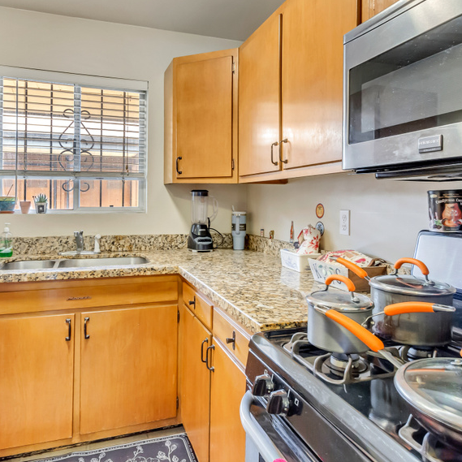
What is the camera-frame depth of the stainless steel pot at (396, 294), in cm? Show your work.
Edge pixels: (337, 259), (450, 340)
Physical size across the line of sight ≈ 31.2 cm
Size in the image = √((450 - 337)² + (340 - 259)²) = 139 px
Focal length ≈ 370 px
Depth = focal length × physical size / size in the image = 370 × 31.2 / 139 = 83.1 cm
